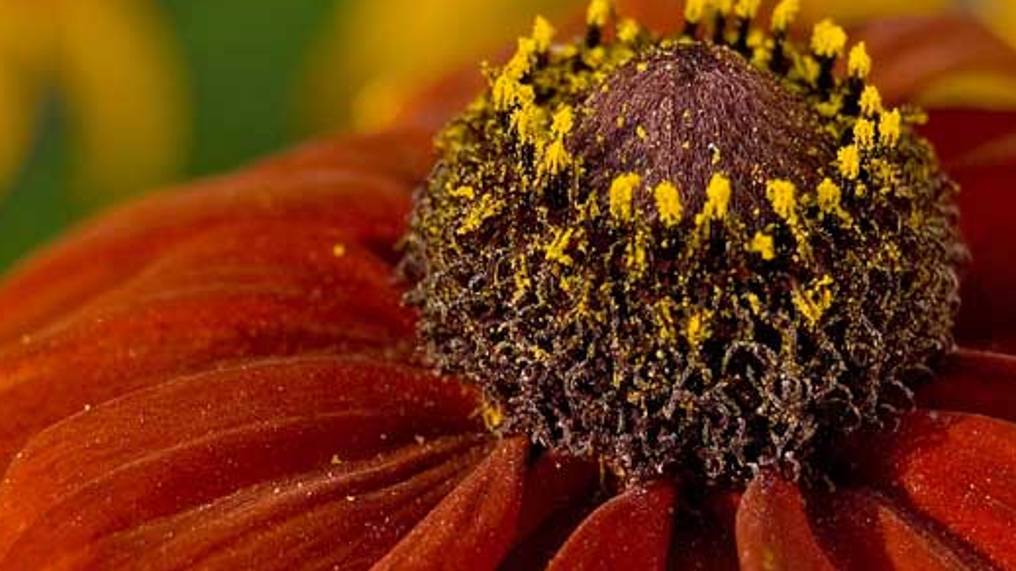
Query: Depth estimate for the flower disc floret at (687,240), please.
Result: approx. 13.1 centimeters
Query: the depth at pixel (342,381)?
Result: approx. 13.3 centimeters
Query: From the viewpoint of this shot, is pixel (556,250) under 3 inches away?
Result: no
